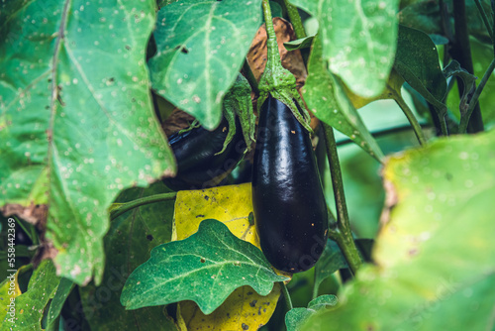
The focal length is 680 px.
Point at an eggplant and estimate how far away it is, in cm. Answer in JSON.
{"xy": [286, 190], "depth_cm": 58.5}
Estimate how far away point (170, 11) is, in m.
0.557
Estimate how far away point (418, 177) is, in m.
0.458
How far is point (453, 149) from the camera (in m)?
0.461
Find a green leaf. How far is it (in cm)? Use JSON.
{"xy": [200, 271], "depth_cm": 60.8}
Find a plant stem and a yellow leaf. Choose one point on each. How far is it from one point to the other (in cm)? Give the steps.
Plant stem: at (341, 205), depth ≈ 66.2 cm
Yellow leaf: at (217, 209), depth ≈ 67.3 cm
Gap across the image ≈ 12.1 cm
Depth gap = 67.3 − 66.2 = 1.1 cm
Distance = √(gap across the image² + depth gap²) = √(12.1² + 1.1²) = 12.1 cm
